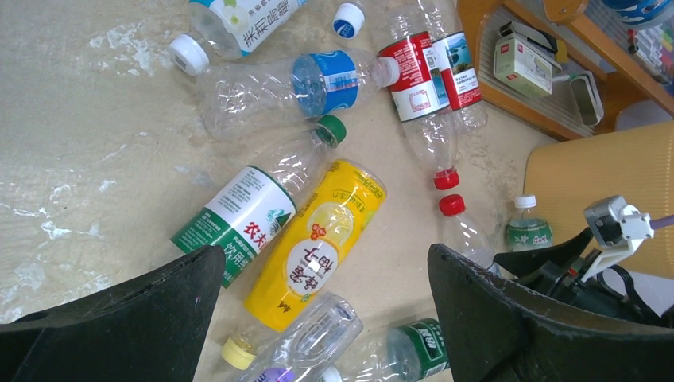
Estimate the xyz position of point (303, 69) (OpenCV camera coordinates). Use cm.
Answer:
(-3.7, -11.9, 32.6)

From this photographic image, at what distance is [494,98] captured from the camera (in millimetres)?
531

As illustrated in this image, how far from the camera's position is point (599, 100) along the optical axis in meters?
0.668

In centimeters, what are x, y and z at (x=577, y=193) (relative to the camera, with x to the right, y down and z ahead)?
(36.9, -0.2, 53.1)

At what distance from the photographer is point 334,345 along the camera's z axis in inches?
13.30

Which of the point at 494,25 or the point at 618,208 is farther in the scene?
the point at 494,25

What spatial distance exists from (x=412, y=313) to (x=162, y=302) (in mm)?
416

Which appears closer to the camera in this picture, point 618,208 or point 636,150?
point 618,208

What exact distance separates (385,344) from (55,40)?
1.432 ft

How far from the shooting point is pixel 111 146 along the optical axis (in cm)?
28.2

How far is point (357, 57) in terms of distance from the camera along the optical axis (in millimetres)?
347

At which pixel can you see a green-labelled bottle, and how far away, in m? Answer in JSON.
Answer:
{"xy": [246, 219], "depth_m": 0.280}

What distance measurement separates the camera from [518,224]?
21.94 inches

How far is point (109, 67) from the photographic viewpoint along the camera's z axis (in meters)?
0.281

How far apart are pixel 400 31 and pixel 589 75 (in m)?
0.491

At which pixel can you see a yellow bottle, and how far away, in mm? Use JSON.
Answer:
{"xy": [318, 243], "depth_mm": 316}

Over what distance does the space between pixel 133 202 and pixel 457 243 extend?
0.422 metres

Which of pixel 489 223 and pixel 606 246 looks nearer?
pixel 606 246

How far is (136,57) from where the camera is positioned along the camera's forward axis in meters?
0.292
